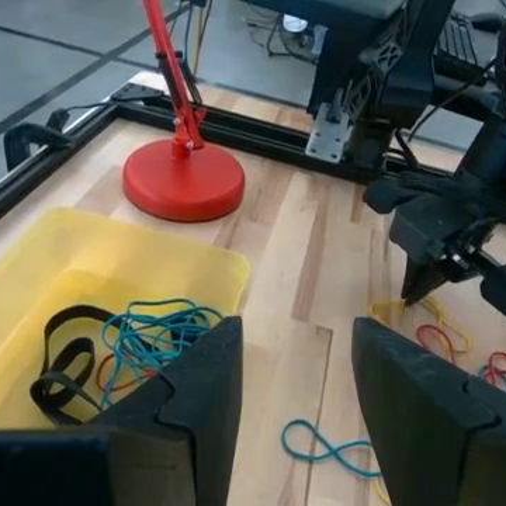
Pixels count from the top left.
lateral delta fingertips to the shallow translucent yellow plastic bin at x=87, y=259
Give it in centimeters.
17.4 cm left
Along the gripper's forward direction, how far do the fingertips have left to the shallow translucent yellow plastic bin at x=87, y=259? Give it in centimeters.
31.0 cm
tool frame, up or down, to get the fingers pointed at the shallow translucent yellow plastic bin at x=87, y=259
down
